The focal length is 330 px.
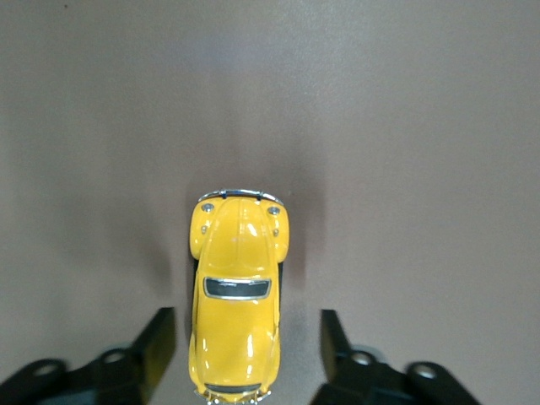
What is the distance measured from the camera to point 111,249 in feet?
0.53

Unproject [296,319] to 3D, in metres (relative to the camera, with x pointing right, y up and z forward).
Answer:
(0.013, -0.063, 0.177)

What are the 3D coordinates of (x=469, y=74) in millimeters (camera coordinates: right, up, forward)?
(102, 67, 167)

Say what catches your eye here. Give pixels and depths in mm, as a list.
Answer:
- yellow beetle car (237, 295): 139 mm

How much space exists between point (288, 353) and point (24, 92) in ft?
0.60

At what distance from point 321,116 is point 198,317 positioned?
0.364ft

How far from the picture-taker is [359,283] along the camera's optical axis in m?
0.18

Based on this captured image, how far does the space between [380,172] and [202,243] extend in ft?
0.32

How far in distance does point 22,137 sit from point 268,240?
0.12 metres

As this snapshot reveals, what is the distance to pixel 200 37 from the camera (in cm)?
15.3

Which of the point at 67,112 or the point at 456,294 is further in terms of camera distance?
the point at 456,294

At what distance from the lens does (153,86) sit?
0.504 feet

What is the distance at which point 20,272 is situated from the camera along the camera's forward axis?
15.9 cm

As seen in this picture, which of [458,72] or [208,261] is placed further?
[458,72]

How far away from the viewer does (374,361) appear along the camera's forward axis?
10.9 cm

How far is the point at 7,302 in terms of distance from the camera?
16.1cm

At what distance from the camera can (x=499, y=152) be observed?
0.17 meters
